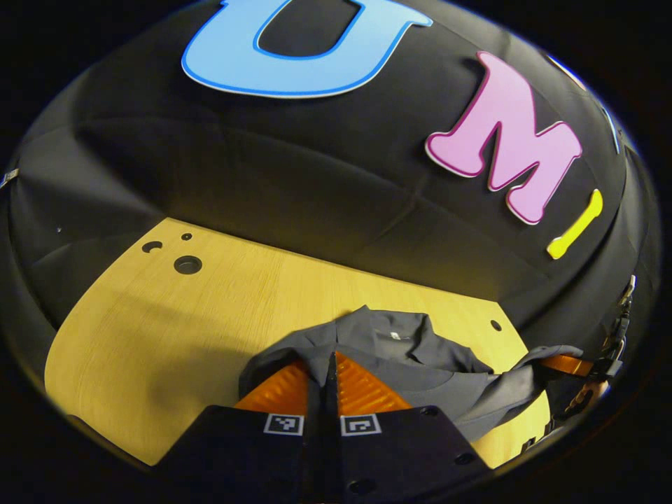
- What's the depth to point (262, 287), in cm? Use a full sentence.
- From the lens, point (262, 287) is about 38.1 centimetres away.
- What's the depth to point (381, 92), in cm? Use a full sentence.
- From the lens, point (381, 92) is about 22.3 centimetres away.
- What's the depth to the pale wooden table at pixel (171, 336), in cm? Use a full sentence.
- From the lens, the pale wooden table at pixel (171, 336) is about 22.7 centimetres away.
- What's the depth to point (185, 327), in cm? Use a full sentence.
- From the lens, point (185, 327) is about 25.0 centimetres away.
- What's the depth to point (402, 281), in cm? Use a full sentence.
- From the lens, point (402, 281) is about 55.0 centimetres away.
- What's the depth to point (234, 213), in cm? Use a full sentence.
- From the lens, point (234, 213) is about 39.0 centimetres away.
